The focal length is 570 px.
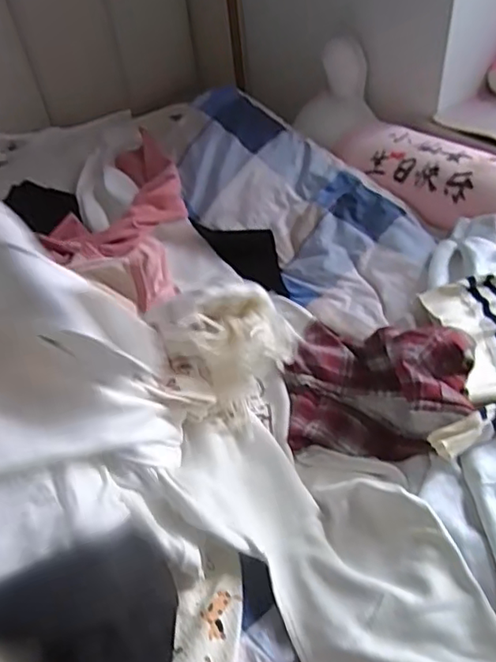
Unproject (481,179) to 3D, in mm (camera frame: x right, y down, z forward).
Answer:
(363, -225, 915)

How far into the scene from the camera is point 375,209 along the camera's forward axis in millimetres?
973

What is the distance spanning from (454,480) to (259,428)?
24.3 cm

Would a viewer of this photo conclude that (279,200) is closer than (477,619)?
No

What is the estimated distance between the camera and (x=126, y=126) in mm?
1117

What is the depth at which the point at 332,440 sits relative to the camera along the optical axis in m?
0.712

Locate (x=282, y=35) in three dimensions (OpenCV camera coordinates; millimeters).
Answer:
(103, -840, 1795)

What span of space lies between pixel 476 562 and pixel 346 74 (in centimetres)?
87.2

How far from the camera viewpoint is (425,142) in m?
1.003

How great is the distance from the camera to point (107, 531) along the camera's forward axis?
528 millimetres

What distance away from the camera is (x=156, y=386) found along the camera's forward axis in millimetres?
585

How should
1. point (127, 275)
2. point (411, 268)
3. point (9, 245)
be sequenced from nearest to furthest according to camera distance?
point (9, 245), point (127, 275), point (411, 268)

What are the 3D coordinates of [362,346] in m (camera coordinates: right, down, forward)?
(0.164, 0.028, 0.812)

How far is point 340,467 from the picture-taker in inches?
27.19

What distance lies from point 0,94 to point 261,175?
0.942 meters

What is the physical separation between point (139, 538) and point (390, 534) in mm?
266

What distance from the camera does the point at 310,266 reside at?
95.3 cm

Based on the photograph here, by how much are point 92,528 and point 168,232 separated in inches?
21.88

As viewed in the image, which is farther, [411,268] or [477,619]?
[411,268]

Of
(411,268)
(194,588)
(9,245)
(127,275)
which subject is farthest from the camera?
(411,268)

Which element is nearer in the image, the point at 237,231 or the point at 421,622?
the point at 421,622

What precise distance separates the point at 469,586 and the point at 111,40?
1511 mm

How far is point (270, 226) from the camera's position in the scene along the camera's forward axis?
1.002 meters
